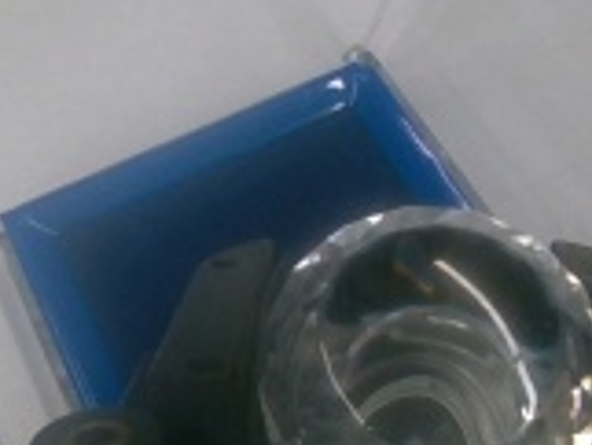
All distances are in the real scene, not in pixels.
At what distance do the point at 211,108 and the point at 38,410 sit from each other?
0.079 metres

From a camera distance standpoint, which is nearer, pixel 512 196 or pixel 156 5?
pixel 512 196

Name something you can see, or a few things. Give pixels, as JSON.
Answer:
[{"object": "stamp", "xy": [428, 373]}]

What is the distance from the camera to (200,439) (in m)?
0.075

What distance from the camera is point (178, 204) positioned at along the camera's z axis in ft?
0.532

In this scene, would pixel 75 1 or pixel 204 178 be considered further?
pixel 75 1

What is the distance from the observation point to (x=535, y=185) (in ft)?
0.583

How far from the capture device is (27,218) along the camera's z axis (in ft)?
0.526

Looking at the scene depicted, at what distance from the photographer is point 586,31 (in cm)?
20.0

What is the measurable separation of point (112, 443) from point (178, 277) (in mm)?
84

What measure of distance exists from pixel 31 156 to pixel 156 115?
0.097 ft

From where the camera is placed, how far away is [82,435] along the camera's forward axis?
72mm

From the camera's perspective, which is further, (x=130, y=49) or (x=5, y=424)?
(x=130, y=49)

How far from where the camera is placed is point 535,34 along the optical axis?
0.200m

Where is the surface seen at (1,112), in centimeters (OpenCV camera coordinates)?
(-6.8, -2.5, 19.4)

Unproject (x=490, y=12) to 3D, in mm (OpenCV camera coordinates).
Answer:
(50, -53, 204)

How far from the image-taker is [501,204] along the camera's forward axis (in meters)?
0.176
